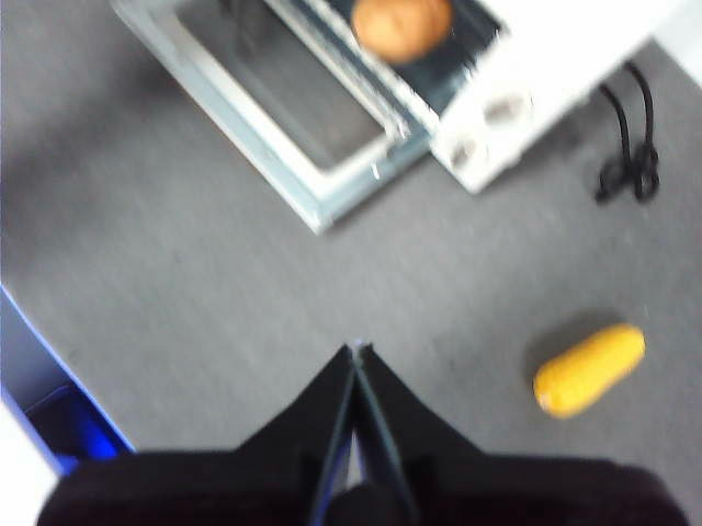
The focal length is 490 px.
**For point column 573, row 124 and point column 234, row 347, whose distance to the camera is larger? Use a full sentence.**
Between point column 573, row 124 and point column 234, row 347, the greater distance from the camera belongs to point column 573, row 124.

**How far is point column 545, row 311 located from point column 34, row 276, in meters? Use a full sentence.**
The straight-line distance between point column 545, row 311 and point column 34, row 276 is 0.476 m.

**How much farther away does point column 34, row 276 sit than point column 625, row 503, in meters? Use a full sentence.**
Taking point column 625, row 503 as the reference, point column 34, row 276 is farther away by 0.364 m.

**Depth reading at point column 606, row 35, in meters? Use a full sentence.**
From the look of it, point column 606, row 35 is 0.349 m from the camera.

**How far does point column 606, row 35 sit from point column 475, row 178, in meters? Use a full sentence.**
The distance from point column 475, row 178 to point column 606, row 35 is 0.167 m.

**What's the distance to point column 545, row 311 from the camera position, in meters? Use a full sentence.**
In this image, the depth of point column 545, row 311 is roughly 0.512 m.

**Guess how far point column 475, row 178 is from the lens. [meters] Use a full sentence.**
From the viewpoint of this photo, point column 475, row 178 is 0.484 m away.

